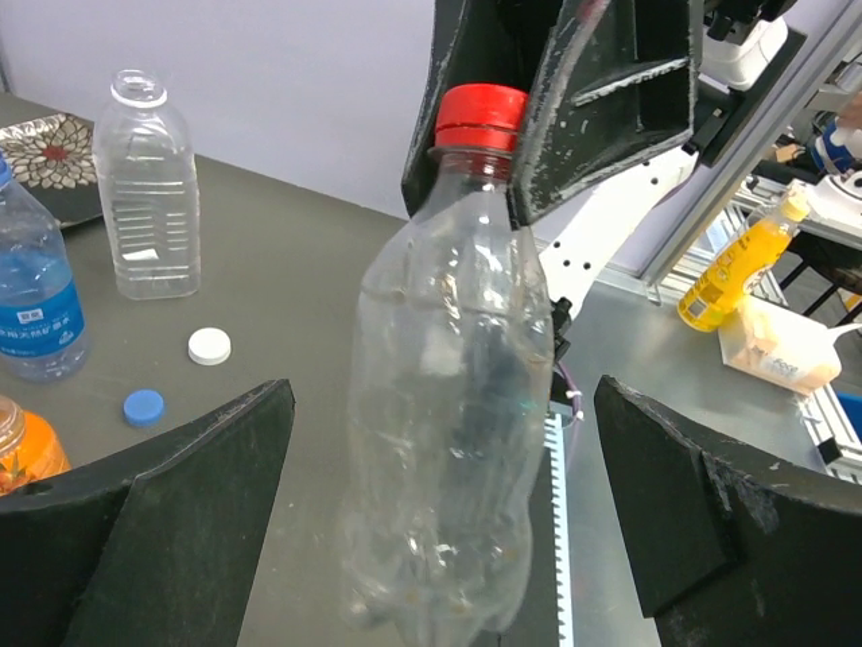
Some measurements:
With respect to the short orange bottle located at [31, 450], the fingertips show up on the right side of the frame.
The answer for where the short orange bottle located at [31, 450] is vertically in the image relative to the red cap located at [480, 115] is down.
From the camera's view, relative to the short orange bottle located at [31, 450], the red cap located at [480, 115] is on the right.
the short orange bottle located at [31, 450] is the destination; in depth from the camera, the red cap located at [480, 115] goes farther
